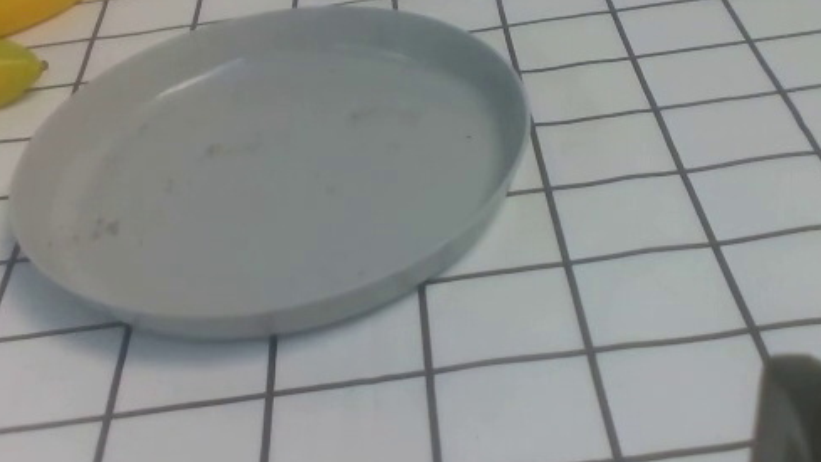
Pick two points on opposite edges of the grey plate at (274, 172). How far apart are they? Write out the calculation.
True span ~ 18.7 cm
Edge pixels: (14, 225), (528, 122)
Span in the image = sqrt((528 - 14)**2 + (225 - 122)**2) = 524 px
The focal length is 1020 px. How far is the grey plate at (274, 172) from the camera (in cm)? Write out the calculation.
Distance from the camera = focal length * true span / span in the image = 1020 * 18.7 / 524 = 36.4 cm
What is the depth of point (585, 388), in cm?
29.6
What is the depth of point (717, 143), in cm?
38.0
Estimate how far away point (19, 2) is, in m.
0.49
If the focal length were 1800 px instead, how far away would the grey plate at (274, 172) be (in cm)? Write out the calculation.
Distance from the camera = focal length * true span / span in the image = 1800 * 18.7 / 524 = 64.2 cm
